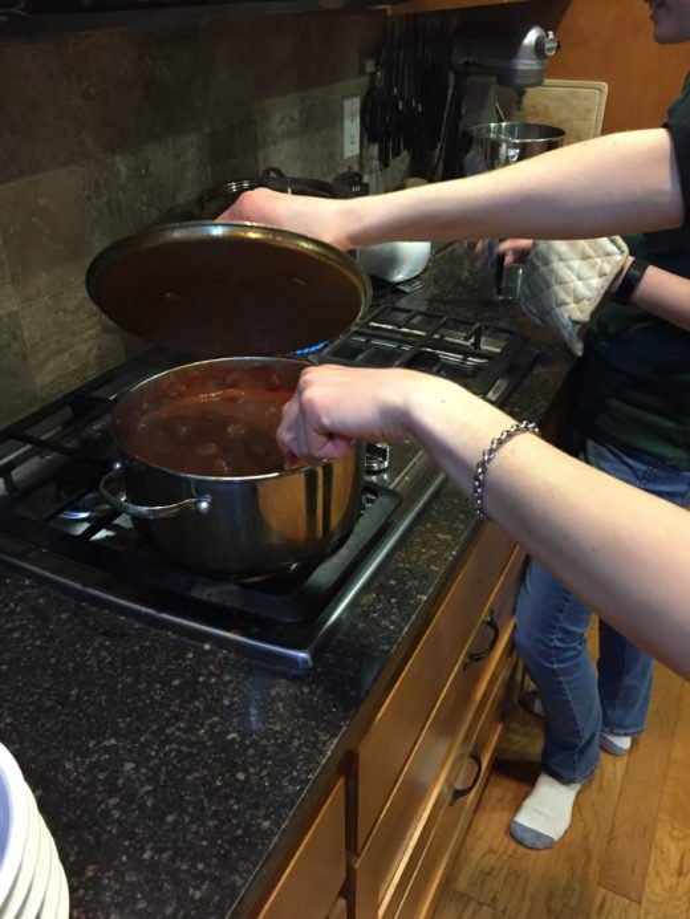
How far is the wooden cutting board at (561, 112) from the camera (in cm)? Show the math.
Edge pixels: (522, 110), (605, 110)
Actual size ≈ 21.2 cm
Size in pixels = 605 − 522 = 83 px
Focal length ≈ 790 px
Depth = focal length × actual size ÷ size in pixels = 790 × 21.2 ÷ 83 = 201.8 cm
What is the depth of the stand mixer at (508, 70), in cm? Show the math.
Edge pixels: (490, 24), (490, 168)
Actual size ≈ 34.0 cm
Size in pixels = 168 − 24 = 144 px
Depth = focal length × actual size ÷ size in pixels = 790 × 34.0 ÷ 144 = 186.5 cm
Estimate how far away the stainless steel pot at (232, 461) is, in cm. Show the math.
Edge pixels: (100, 483), (363, 483)
Actual size ≈ 24.5 cm
Size in pixels = 363 − 100 = 263 px
Depth = focal length × actual size ÷ size in pixels = 790 × 24.5 ÷ 263 = 73.6 cm
